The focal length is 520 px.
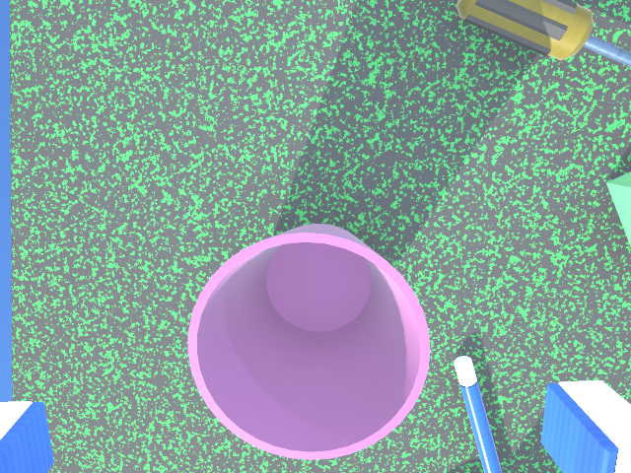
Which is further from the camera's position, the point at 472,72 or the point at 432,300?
the point at 432,300

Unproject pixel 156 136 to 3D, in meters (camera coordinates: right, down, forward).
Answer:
(-0.072, -0.045, 0.234)

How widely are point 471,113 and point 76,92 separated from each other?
175 millimetres

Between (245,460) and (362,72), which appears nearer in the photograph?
(362,72)

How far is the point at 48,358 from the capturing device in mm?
259

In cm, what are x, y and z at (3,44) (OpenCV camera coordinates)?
(-68.5, -42.1, 113.9)

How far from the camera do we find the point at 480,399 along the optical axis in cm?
24.4

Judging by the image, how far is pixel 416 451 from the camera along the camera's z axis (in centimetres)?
25.9

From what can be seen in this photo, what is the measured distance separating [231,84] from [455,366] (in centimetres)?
16.4

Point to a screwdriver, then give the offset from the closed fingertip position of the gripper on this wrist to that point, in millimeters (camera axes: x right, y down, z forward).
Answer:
[540, 26], offset (88, -117, 95)

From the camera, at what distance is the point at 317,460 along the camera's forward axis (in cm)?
26.3

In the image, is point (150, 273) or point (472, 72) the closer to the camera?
point (472, 72)

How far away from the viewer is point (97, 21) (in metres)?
0.225

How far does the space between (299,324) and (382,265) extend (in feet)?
0.315

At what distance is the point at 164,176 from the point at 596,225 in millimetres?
197

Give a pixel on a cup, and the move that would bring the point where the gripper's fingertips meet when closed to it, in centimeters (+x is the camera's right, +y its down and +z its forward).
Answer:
(309, 344), offset (0.0, 1.2, 13.1)

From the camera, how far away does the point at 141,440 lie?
0.872ft

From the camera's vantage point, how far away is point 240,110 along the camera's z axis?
0.754 feet

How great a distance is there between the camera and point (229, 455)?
265 millimetres
